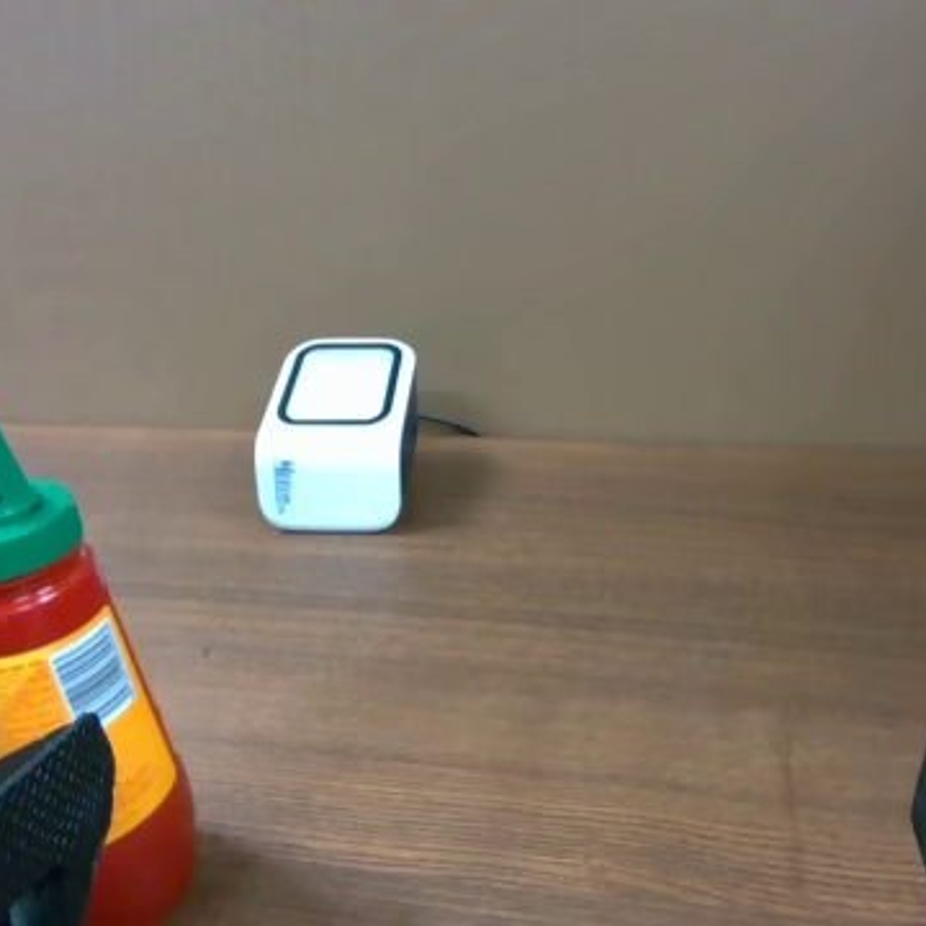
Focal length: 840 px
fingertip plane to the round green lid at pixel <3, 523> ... 12.1 centimeters
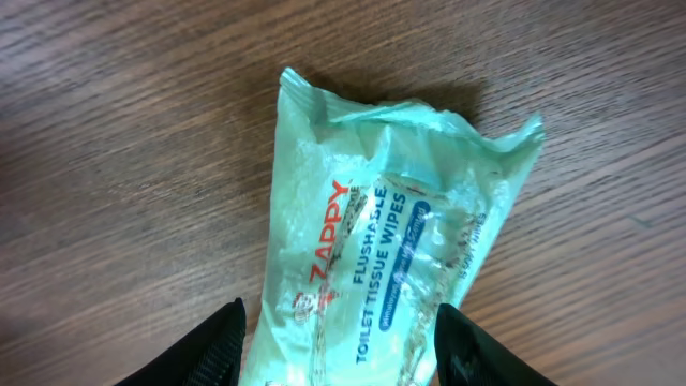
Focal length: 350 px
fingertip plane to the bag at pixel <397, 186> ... 1.4 centimeters
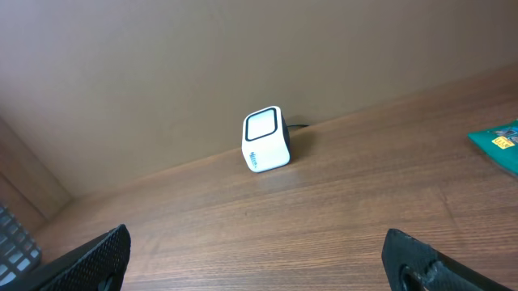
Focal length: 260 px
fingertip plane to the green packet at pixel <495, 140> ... 22.6 centimeters
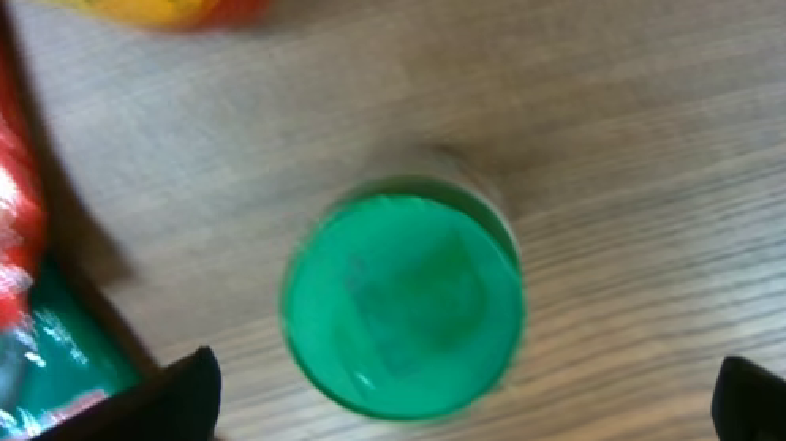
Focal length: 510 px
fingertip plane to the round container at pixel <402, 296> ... 3.0 centimeters
